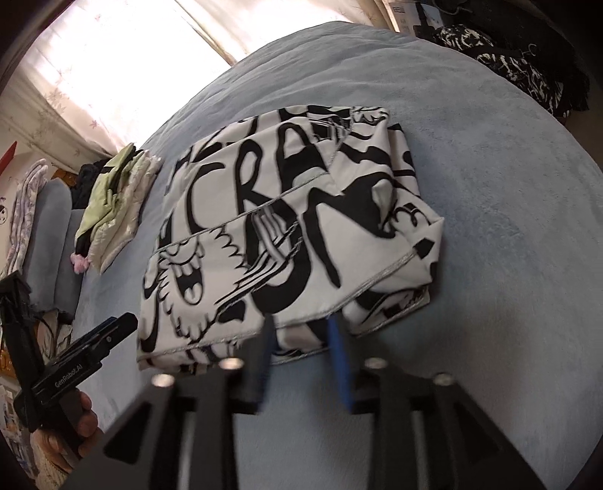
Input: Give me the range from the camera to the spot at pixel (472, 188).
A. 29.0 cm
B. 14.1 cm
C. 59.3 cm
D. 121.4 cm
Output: B.
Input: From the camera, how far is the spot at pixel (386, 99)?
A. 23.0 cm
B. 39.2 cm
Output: A.
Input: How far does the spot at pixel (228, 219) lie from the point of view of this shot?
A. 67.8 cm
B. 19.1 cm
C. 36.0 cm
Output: B.
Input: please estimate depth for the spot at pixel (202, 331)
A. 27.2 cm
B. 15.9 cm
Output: B.
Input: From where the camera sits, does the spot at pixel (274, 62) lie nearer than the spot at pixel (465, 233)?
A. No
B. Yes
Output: A.
